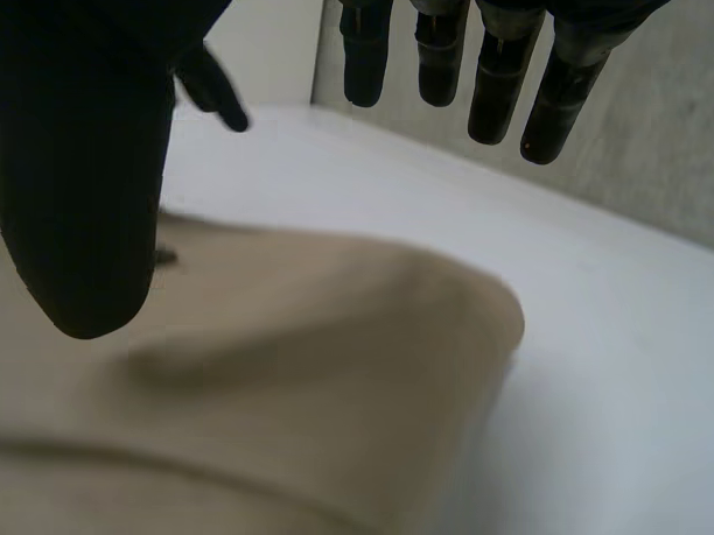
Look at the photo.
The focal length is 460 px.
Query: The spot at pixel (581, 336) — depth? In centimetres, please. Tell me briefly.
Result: The spot at pixel (581, 336) is at a depth of 31.8 centimetres.
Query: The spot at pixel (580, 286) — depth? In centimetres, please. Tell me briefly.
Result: The spot at pixel (580, 286) is at a depth of 39.2 centimetres.
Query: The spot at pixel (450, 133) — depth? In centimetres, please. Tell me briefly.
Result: The spot at pixel (450, 133) is at a depth of 78.7 centimetres.
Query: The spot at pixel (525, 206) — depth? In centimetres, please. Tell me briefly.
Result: The spot at pixel (525, 206) is at a depth of 58.8 centimetres.
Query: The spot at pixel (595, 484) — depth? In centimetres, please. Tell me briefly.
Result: The spot at pixel (595, 484) is at a depth of 20.8 centimetres.
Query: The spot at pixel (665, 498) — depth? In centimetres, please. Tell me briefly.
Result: The spot at pixel (665, 498) is at a depth of 20.8 centimetres.
